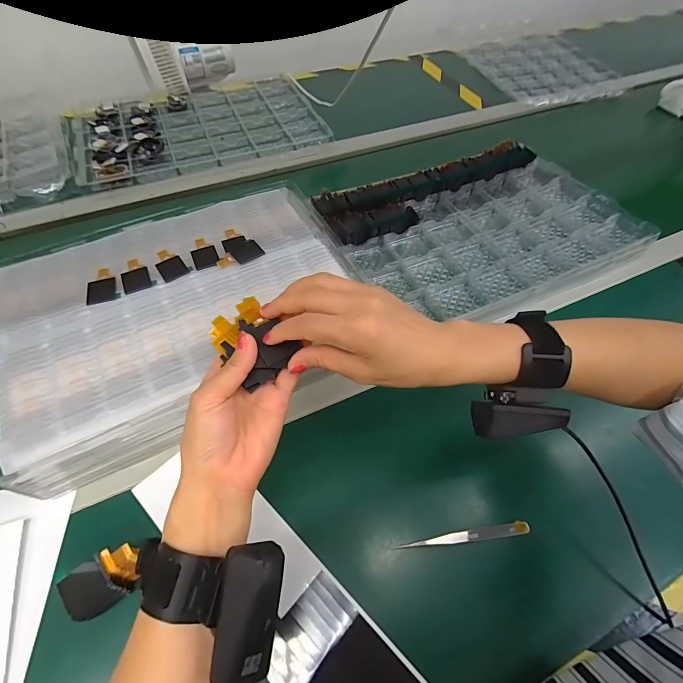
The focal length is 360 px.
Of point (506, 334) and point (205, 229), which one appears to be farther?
point (205, 229)

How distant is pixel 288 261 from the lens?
417mm

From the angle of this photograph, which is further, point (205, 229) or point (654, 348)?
point (205, 229)

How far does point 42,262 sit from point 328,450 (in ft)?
1.569

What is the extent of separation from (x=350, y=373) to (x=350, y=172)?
213.4cm

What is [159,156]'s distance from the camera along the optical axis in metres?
0.649

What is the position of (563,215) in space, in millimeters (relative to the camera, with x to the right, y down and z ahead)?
(359, -204, 586)

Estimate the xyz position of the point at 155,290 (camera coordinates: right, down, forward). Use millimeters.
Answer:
(-199, -55, 388)

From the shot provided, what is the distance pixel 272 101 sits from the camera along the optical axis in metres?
0.766

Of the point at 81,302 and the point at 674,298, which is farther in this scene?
the point at 674,298

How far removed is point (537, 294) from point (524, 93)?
2.089 feet

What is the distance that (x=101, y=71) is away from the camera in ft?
4.334

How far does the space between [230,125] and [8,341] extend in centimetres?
56.5

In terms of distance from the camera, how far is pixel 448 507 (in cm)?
54.9

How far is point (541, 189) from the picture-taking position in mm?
627

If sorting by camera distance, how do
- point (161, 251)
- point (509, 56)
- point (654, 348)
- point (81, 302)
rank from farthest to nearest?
1. point (509, 56)
2. point (161, 251)
3. point (81, 302)
4. point (654, 348)

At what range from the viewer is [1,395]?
1.054ft

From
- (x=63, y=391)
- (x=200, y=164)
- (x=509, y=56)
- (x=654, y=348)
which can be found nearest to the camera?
(x=654, y=348)

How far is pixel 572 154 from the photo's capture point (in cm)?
94.1

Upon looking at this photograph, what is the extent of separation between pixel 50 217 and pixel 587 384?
74.7cm

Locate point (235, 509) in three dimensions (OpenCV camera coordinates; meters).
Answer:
(-0.072, 0.113, 0.244)

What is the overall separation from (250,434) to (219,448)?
0.025m

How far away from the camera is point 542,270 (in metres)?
0.520
